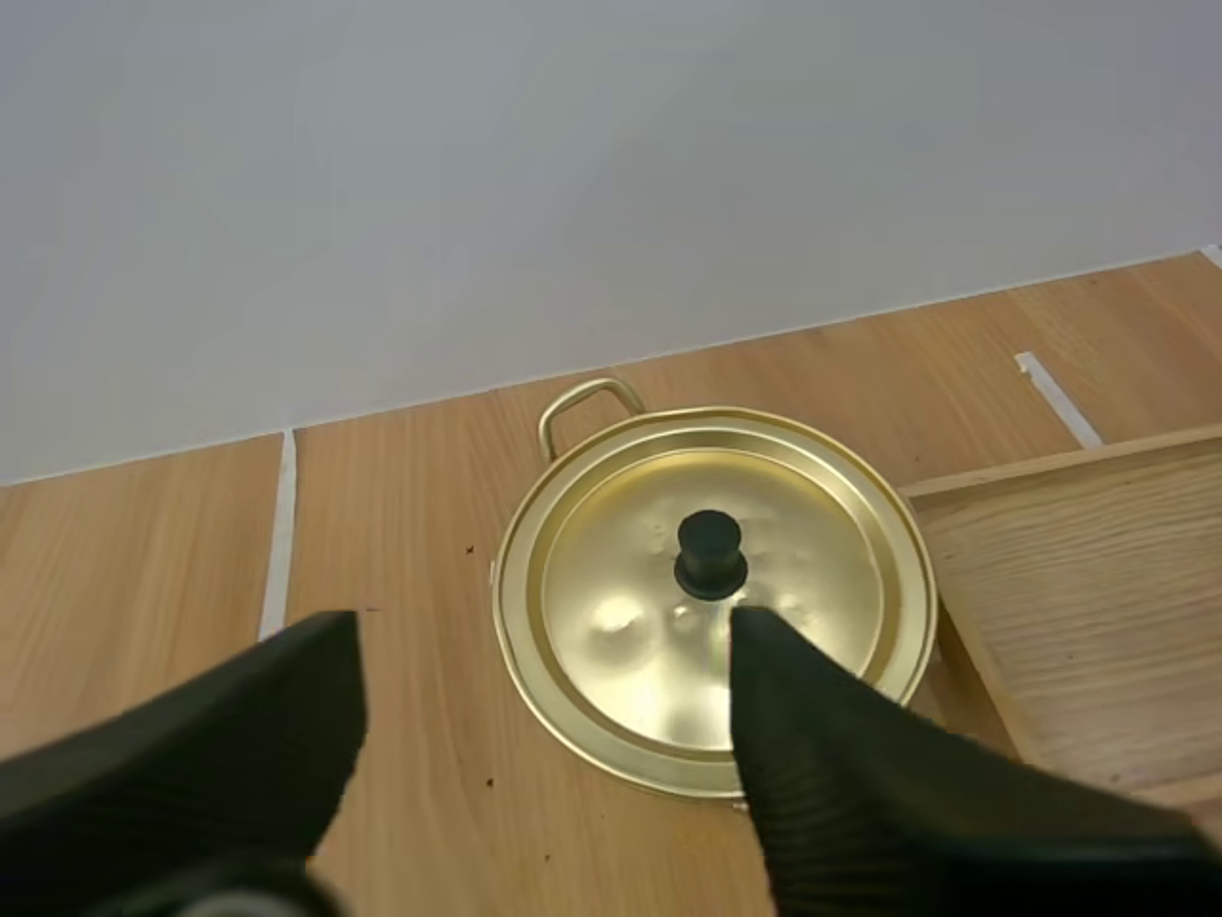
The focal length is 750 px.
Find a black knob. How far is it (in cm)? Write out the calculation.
Position in the image: (711, 564)
Edge pixels: (711, 511), (711, 598)
Apparent size = 598 − 511 = 87 px
True size ≈ 3.3 cm
Depth = focal length × true size ÷ apparent size = 750 × 3.3 ÷ 87 = 28.4 cm
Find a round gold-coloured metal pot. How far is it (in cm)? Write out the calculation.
Position in the image: (613, 600)
Edge pixels: (506, 536), (923, 668)
Apparent size = √((923 − 506)² + (668 − 536)²) = 437 px
True size ≈ 16.7 cm
Depth = focal length × true size ÷ apparent size = 750 × 16.7 ÷ 437 = 28.7 cm
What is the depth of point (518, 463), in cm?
43.3
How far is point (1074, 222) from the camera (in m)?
0.455
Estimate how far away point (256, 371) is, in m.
0.428
